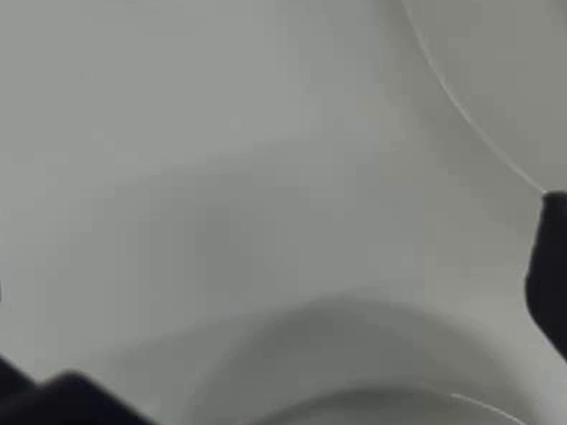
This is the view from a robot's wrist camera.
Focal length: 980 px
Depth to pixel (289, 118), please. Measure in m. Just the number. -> 0.303
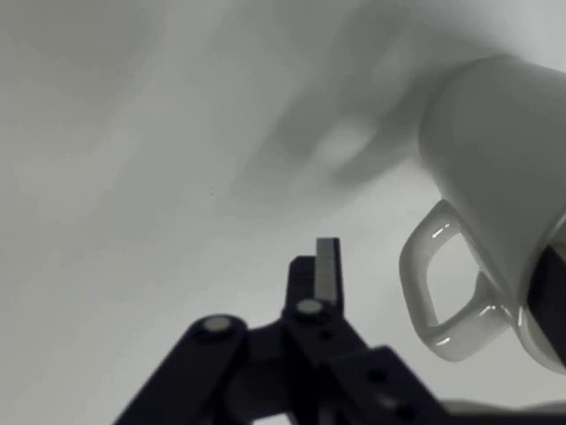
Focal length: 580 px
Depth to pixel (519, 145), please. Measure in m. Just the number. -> 0.180
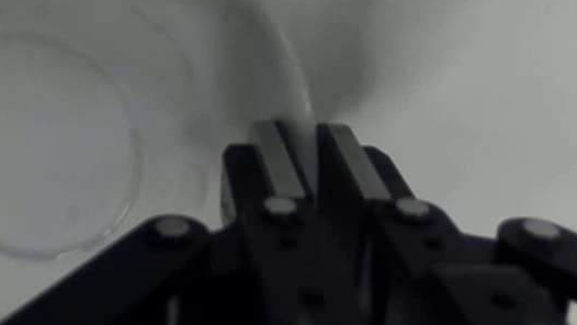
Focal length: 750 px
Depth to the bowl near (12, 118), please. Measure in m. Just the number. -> 0.187
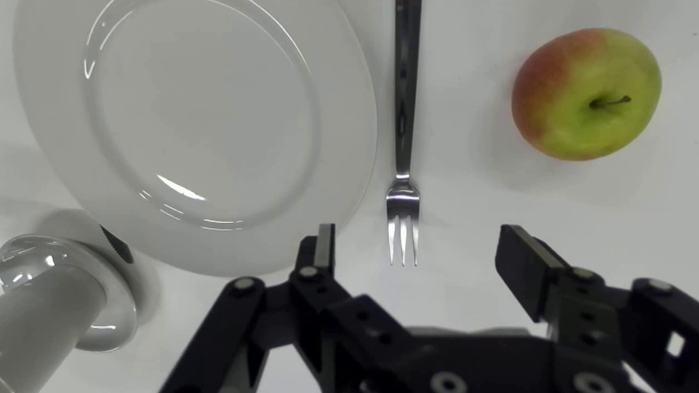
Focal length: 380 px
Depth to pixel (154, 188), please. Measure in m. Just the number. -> 0.309
